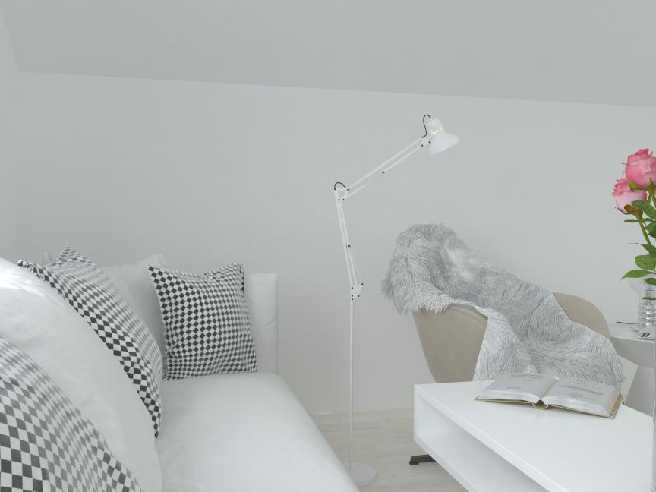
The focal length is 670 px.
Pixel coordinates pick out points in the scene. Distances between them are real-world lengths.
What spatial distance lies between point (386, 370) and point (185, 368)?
4.84 ft

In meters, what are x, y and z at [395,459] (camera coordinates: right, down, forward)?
(0.27, 0.87, 2.74)

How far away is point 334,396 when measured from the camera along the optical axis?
3398mm

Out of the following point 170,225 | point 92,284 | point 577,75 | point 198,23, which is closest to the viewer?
point 92,284

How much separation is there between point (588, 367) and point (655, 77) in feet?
6.19

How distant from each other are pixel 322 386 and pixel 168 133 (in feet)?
4.72

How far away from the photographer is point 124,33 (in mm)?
2895

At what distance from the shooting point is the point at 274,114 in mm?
3274

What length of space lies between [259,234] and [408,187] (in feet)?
2.63

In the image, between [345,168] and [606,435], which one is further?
[345,168]

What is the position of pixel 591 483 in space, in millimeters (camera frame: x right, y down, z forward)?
(471, 424, 1187)

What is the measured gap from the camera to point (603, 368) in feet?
8.12

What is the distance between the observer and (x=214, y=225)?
10.6ft

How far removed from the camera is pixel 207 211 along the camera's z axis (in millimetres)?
3223

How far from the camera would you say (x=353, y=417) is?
3.32 meters

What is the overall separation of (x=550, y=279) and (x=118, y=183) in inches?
90.0

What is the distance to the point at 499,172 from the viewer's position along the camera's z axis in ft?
11.6

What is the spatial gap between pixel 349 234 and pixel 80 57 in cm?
147

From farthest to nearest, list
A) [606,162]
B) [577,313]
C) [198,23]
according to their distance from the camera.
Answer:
[606,162] → [198,23] → [577,313]

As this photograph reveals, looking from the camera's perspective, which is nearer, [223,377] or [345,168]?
[223,377]

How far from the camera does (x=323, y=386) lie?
3384mm

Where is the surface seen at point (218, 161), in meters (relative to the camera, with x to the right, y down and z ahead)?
(-0.52, -0.40, 3.22)
